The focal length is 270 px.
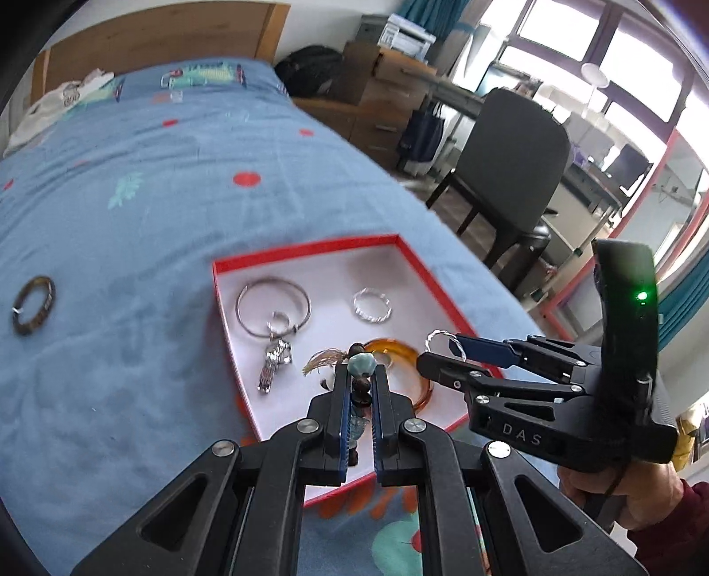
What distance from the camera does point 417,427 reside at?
74 mm

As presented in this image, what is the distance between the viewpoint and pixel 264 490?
47mm

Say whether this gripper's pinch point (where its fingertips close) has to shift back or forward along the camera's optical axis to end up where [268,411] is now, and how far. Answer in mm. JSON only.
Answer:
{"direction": "forward", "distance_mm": 53}

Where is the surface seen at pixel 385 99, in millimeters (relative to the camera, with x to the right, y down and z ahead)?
(155, -1216, 1301)

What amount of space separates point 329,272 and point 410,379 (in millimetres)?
137

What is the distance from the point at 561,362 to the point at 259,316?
24.4cm

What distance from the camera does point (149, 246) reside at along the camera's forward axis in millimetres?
228

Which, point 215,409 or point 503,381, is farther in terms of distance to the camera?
point 215,409

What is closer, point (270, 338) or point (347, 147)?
point (270, 338)

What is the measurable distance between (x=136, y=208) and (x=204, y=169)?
0.137 meters

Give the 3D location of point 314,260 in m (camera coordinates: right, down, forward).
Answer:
(-0.046, -0.042, 0.272)

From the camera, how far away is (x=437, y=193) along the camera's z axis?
3.518 ft

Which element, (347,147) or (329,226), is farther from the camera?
(347,147)

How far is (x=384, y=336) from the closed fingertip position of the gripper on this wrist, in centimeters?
13.0

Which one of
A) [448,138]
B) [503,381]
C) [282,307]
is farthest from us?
[448,138]

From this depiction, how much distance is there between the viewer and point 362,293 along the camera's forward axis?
28.3 centimetres

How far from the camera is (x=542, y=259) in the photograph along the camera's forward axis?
1.116 metres

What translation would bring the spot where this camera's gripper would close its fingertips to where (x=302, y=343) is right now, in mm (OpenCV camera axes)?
(-49, 1, 99)

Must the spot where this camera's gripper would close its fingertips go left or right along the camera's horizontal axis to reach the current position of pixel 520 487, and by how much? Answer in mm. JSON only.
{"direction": "right", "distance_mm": 40}

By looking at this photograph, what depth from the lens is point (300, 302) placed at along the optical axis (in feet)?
0.835

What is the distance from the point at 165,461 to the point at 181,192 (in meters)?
0.331

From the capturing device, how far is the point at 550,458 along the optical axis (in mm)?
84

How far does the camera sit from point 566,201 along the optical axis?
1093 mm

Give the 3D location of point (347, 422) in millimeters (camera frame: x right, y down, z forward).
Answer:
(-4, 37, 79)

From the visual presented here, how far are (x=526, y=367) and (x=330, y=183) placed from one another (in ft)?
1.242

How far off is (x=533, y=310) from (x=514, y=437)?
152.7cm

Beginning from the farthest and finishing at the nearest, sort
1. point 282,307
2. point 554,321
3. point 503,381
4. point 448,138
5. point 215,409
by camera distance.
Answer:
point 448,138 → point 554,321 → point 282,307 → point 215,409 → point 503,381
